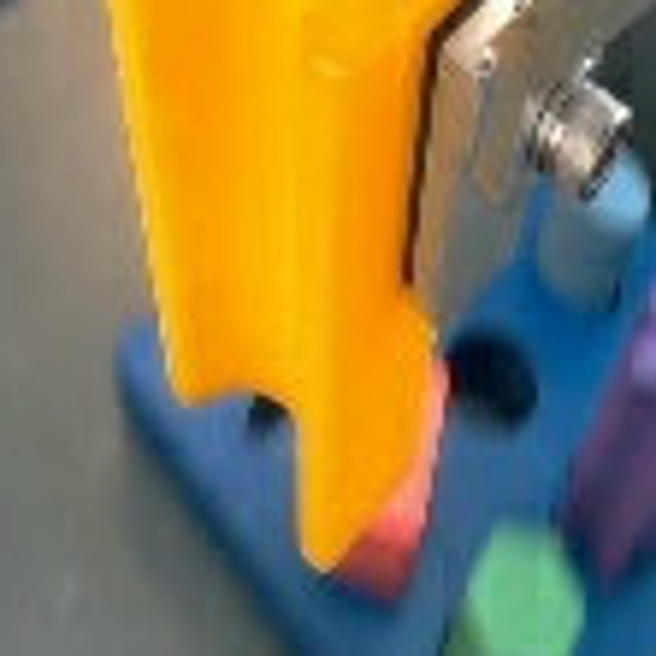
Q1. Estimate the true distance between the point at (446, 292) and the point at (109, 168).
A1. Roughly 16 inches.

Q2. Depth reading at the point at (144, 2)?
A2. Roughly 5 inches.

Q3. Need depth of the point at (192, 339) from the camera.
A3. Roughly 7 inches.

Q4. Estimate the camera's range to the point at (446, 292).
A4. Roughly 5 inches.

